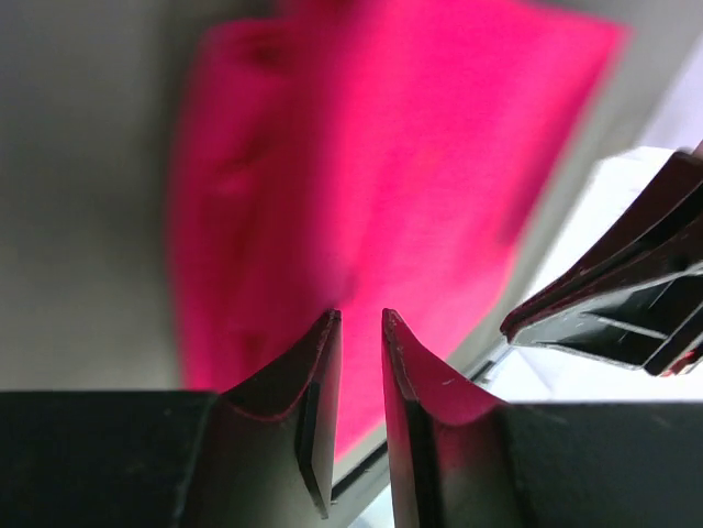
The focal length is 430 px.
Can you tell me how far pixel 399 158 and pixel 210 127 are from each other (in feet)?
0.234

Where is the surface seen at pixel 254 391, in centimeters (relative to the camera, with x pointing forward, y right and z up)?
(7.9, -1.9, -2.3)

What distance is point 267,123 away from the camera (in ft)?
0.342

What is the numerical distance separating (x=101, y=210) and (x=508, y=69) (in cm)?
15.5

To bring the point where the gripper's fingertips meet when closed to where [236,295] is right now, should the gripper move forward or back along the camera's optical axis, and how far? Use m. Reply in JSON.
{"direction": "back", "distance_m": 0.025}

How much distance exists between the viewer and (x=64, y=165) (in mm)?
80

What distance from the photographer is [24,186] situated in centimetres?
7.7

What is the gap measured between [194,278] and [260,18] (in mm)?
65

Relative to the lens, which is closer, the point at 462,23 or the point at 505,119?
the point at 462,23

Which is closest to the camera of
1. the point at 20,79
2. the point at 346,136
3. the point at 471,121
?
the point at 20,79

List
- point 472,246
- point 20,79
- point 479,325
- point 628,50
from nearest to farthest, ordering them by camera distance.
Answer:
point 20,79 < point 472,246 < point 628,50 < point 479,325

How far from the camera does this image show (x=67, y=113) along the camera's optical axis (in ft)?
0.248

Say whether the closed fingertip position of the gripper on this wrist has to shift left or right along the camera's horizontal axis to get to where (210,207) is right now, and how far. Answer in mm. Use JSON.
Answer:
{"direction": "left", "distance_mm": 37}

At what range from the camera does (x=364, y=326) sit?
18.1 centimetres

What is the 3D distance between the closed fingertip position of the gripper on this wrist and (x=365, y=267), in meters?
0.023

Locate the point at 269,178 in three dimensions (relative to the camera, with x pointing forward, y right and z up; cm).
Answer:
(11.3, -2.3, 2.3)

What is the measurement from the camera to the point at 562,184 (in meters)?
0.404

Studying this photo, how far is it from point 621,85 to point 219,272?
40.0 cm

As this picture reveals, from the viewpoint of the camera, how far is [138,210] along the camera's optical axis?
0.315ft

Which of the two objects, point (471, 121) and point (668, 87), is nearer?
point (471, 121)

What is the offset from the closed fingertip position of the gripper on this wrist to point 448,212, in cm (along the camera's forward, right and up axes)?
(4.5, 4.1, 4.3)

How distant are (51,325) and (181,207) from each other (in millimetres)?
39

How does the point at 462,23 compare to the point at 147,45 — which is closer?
the point at 147,45

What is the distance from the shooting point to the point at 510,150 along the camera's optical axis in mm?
209

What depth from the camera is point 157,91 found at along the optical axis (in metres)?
0.085

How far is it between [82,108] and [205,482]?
0.242 ft

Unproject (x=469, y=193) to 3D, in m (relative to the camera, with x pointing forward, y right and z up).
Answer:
(0.201, 0.053, 0.034)
